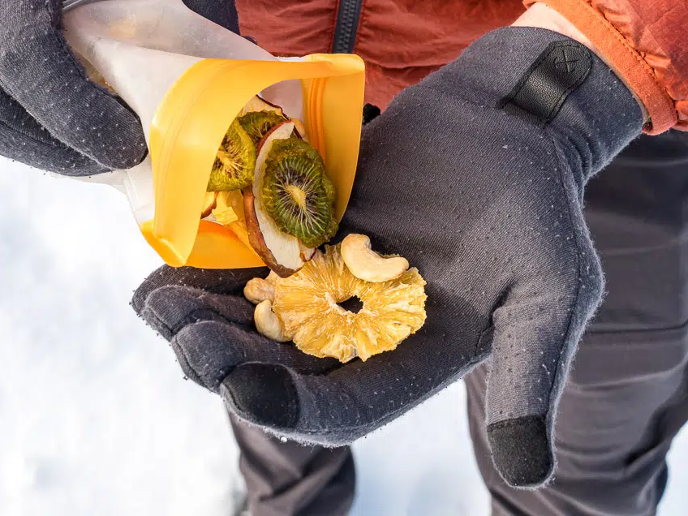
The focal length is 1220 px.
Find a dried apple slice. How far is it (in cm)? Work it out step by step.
Position in the image: (264, 226)
Endpoints: (270, 131), (280, 275)
Apparent size = sqrt((280 - 270)^2 + (275 - 131)^2) = 144 px
Physical size ≈ 5.8 cm
Depth = focal length * physical size / apparent size = 1220 * 5.8 / 144 = 49.1 cm
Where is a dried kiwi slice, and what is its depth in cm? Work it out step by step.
Position in the image: (298, 192)
Endpoints: (281, 139), (316, 247)
Apparent size = sqrt((316 - 281)^2 + (247 - 139)^2) = 114 px
Physical size ≈ 4.5 cm
Depth = focal length * physical size / apparent size = 1220 * 4.5 / 114 = 48.2 cm
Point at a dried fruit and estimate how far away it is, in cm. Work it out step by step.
Position in the image: (344, 325)
Endpoints: (272, 304), (423, 314)
Apparent size = sqrt((423 - 272)^2 + (314 - 304)^2) = 151 px
Physical size ≈ 6.0 cm
Depth = focal length * physical size / apparent size = 1220 * 6.0 / 151 = 48.5 cm
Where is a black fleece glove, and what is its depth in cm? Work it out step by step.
Position in the image: (465, 242)
Endpoints: (266, 428), (621, 82)
Apparent size = sqrt((621 - 266)^2 + (428 - 82)^2) = 496 px
Physical size ≈ 19.2 cm
Depth = focal length * physical size / apparent size = 1220 * 19.2 / 496 = 47.2 cm
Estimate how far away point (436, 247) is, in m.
0.488
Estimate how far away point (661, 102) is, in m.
0.493
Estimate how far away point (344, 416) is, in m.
0.443
